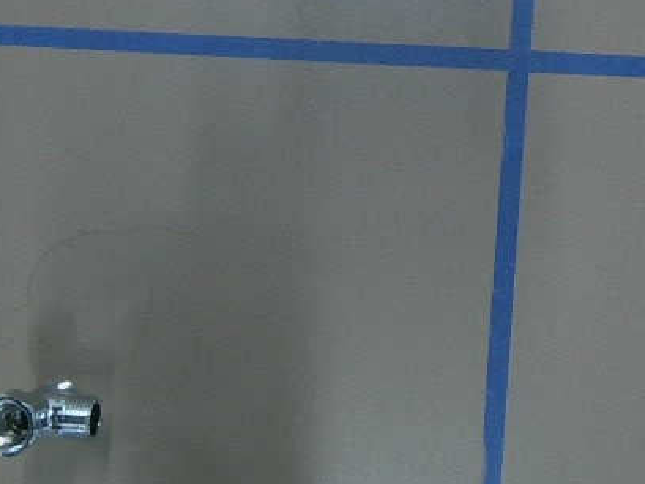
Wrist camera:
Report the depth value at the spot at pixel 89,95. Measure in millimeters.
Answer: Roughly 358 mm.
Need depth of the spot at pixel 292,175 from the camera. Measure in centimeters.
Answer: The camera is 35.4 cm from the spot at pixel 292,175.
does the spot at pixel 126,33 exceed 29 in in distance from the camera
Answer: no
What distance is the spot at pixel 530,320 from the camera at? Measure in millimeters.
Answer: About 349 mm.
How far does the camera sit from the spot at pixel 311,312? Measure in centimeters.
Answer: Its depth is about 35.3 cm.
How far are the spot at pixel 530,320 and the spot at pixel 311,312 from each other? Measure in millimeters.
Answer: 105 mm or so.
